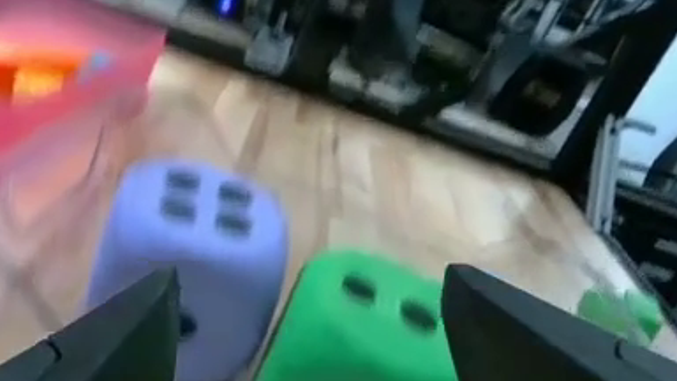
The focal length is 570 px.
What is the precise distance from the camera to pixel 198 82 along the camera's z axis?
64.9 cm

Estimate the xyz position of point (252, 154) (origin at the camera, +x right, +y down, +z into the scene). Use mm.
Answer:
(-82, -34, 533)

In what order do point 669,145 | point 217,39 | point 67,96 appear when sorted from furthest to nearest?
point 669,145
point 217,39
point 67,96

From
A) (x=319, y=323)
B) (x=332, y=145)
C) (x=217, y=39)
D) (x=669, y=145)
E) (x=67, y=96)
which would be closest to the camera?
(x=319, y=323)

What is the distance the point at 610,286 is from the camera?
0.57 metres

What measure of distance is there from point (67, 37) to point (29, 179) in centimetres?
23.4

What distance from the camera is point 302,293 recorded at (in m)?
0.23

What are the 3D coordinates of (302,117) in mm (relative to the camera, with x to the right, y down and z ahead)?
(-44, -86, 673)

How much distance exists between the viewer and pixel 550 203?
2.400 feet

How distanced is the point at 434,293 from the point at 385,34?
6.99 inches

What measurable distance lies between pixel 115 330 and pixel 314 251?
1.144 ft

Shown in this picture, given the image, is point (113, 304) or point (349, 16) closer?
point (113, 304)

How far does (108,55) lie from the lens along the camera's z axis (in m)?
0.53

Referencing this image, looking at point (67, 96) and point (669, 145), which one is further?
point (669, 145)

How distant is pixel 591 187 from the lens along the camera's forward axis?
2.445ft

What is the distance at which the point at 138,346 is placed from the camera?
7.6 centimetres

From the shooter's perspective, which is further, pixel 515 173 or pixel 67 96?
pixel 515 173

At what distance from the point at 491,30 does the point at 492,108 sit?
0.05 metres

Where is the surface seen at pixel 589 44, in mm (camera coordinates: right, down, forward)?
(297, -174, 723)

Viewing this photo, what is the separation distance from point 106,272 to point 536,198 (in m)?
0.60

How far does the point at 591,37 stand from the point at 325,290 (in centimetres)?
61.6

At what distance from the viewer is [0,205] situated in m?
0.32

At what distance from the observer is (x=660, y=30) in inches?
27.78
